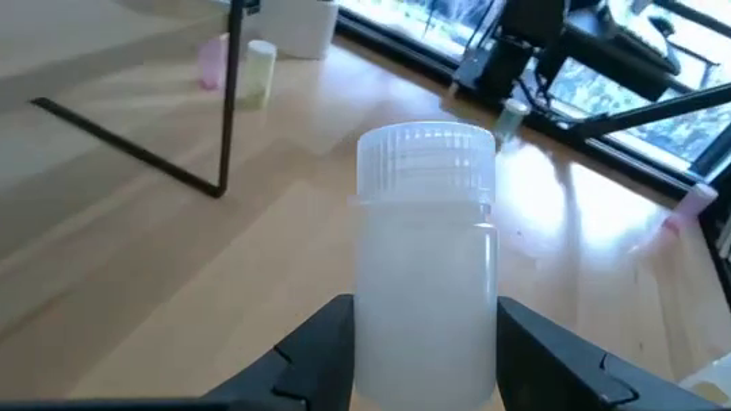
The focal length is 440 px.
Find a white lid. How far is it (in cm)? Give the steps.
Pixel: (425, 160)
Endpoints: (357, 161), (494, 163)
Span in pixels = √((494 - 357)² + (163 - 161)²) = 137 px
Actual span ≈ 2.9 cm
Depth = focal length × actual span / span in pixels = 440 × 2.9 / 137 = 9.3 cm
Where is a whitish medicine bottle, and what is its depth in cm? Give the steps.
Pixel: (425, 252)
Endpoints: (357, 269), (496, 271)
Span in pixels = √((496 - 357)² + (271 - 269)²) = 139 px
Actual span ≈ 3.0 cm
Depth = focal length × actual span / span in pixels = 440 × 3.0 / 139 = 9.5 cm
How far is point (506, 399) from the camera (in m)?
0.099
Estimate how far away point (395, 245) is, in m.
0.088
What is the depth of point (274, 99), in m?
0.488
